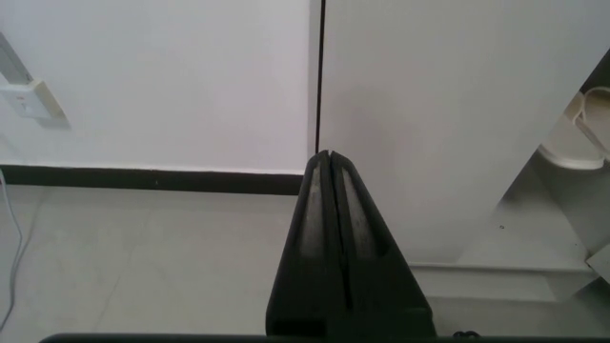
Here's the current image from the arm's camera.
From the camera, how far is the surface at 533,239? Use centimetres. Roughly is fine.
51cm
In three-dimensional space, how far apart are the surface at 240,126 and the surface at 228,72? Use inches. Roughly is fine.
4in
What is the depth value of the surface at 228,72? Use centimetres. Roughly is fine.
53cm
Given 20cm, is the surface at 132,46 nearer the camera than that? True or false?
False
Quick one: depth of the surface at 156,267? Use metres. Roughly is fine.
0.61m
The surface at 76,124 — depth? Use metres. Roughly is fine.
0.62m
